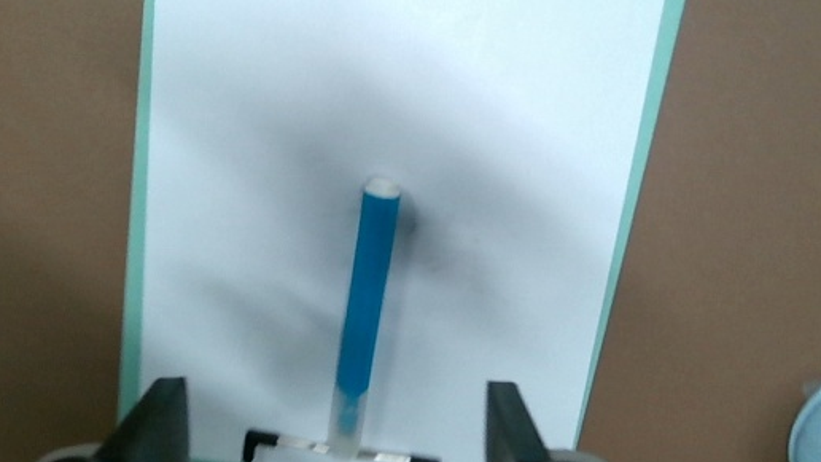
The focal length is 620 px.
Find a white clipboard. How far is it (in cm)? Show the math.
Pixel: (411, 35)
Edge pixels: (136, 110), (640, 186)
Size in the image = sqrt((640 - 136)**2 + (186 - 110)**2) = 510 px
Real size ~ 22.2 cm
Depth = focal length * real size / size in the image = 620 * 22.2 / 510 = 27.0 cm
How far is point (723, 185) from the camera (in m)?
0.266
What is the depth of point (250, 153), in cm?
27.1
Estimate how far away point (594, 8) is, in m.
0.252
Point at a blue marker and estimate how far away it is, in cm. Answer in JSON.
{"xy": [369, 303], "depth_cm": 26.9}
